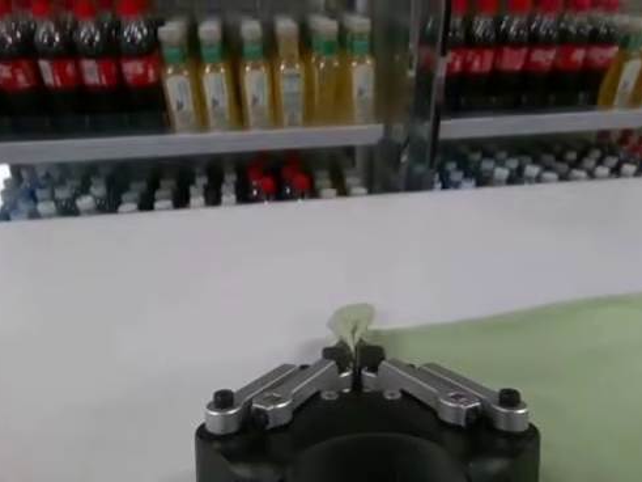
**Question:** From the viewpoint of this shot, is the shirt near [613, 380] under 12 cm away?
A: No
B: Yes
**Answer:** A

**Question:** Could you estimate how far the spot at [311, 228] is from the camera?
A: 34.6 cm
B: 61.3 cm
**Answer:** A

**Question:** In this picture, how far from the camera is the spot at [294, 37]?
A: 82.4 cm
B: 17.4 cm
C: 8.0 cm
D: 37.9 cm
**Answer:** A

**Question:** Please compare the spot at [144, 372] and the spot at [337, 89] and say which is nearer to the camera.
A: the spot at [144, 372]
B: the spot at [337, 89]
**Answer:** A

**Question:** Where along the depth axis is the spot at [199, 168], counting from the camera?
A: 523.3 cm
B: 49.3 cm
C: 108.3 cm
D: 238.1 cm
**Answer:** C

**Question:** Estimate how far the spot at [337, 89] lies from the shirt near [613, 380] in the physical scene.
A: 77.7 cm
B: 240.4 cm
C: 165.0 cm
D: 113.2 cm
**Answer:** A

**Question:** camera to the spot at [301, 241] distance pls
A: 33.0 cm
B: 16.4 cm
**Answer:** A

